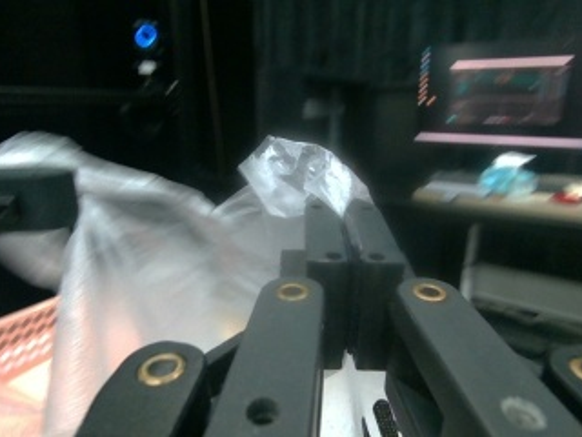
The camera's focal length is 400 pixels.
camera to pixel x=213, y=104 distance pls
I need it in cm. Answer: Roughly 155.3 centimeters.
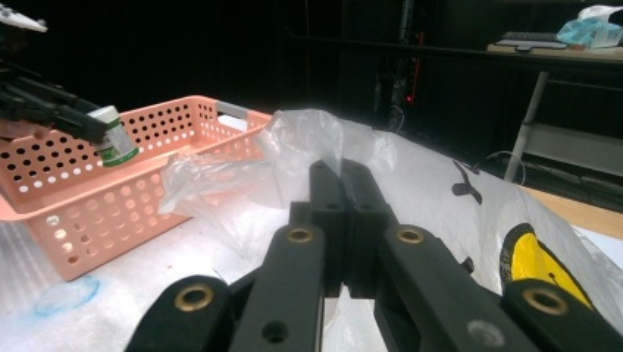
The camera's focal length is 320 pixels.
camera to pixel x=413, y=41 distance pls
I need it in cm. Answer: Roughly 195.3 centimeters.
